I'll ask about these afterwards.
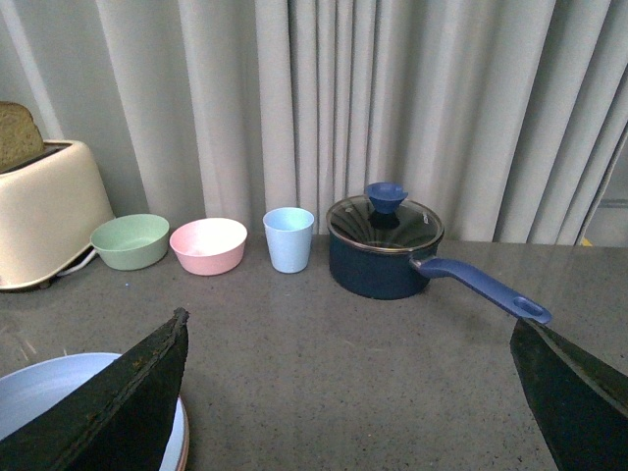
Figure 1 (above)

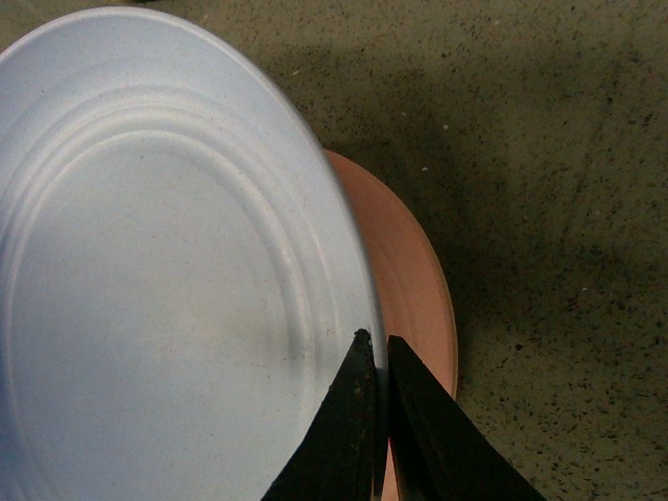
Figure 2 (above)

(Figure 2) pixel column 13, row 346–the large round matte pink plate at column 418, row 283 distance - 0.17 m
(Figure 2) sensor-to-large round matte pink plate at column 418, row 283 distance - 0.18 m
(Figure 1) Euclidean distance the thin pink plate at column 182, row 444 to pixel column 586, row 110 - 0.67 m
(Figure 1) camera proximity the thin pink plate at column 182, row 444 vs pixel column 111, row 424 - Pixel column 111, row 424
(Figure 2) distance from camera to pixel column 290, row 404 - 0.12 m
